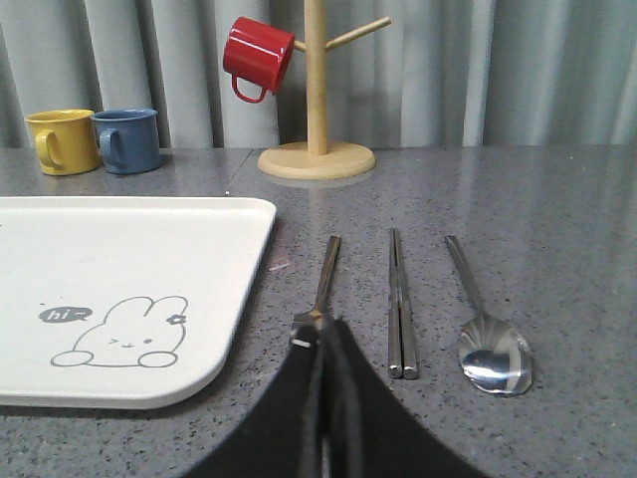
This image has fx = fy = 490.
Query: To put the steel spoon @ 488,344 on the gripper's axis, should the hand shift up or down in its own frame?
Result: Down.
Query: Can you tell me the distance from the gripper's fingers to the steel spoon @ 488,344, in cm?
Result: 17.6 centimeters.
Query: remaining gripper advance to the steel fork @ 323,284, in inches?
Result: 7.8 inches.
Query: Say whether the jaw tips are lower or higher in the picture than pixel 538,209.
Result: Lower.
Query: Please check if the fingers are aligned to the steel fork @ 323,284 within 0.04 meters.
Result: No.
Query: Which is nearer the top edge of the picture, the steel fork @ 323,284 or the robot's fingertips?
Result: The steel fork @ 323,284.
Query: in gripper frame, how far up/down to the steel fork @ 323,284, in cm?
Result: 8.1 centimeters down.
